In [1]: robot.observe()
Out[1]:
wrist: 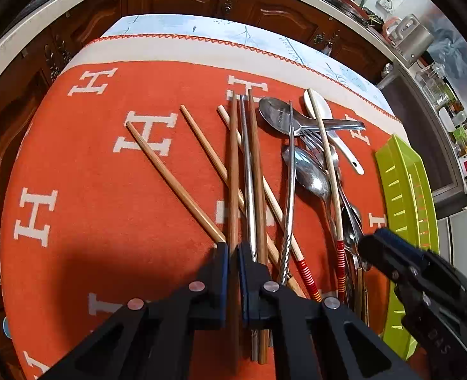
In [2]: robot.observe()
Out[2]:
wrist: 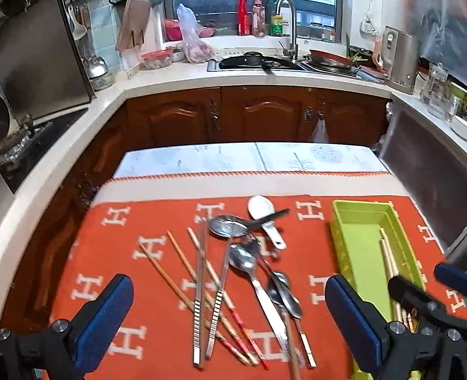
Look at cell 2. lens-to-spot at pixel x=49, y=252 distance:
35.3cm.
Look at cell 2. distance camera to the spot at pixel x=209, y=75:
77.1cm.
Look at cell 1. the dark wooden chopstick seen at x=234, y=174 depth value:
14.8cm.
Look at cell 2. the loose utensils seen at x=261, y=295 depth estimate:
27.7cm.
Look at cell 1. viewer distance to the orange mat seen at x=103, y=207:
11.8cm.
